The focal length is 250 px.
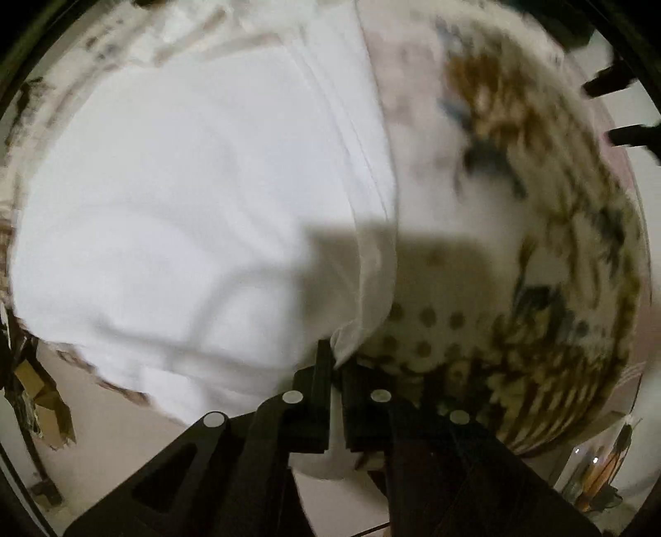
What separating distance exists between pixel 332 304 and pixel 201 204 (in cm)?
9.8

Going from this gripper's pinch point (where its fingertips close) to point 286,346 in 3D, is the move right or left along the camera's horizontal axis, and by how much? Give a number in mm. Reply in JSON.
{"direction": "left", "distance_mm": 24}

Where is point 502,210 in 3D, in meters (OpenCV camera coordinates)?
(0.113, -0.047, 0.136)

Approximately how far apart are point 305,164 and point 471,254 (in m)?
0.110

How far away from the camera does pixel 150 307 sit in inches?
5.20

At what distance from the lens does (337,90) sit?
13.2cm

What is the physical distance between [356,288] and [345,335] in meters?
0.025

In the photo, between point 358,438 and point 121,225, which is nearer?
point 358,438

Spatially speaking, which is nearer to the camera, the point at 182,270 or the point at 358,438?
the point at 358,438

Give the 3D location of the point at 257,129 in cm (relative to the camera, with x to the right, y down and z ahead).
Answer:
(-4.8, -9.6, 13.3)

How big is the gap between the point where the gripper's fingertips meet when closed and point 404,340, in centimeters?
3.9

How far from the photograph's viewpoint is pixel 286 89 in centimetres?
13.5

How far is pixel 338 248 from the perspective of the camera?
13.1cm

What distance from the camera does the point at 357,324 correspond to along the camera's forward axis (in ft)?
0.401

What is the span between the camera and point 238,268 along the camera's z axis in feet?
0.433

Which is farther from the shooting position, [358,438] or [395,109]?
[395,109]

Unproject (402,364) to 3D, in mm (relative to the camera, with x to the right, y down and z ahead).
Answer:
(38, 46, 130)

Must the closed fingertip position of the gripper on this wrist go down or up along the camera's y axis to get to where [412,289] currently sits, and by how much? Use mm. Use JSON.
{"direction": "up", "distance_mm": 30}

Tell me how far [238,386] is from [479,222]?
0.564ft

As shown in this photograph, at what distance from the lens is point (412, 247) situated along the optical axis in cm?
13.3

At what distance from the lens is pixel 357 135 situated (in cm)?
12.9

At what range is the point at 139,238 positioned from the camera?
0.426 ft

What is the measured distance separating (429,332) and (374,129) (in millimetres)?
121

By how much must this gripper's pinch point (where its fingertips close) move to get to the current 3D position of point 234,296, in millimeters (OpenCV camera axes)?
(-54, -26, 1)

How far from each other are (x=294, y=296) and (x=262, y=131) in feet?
0.343
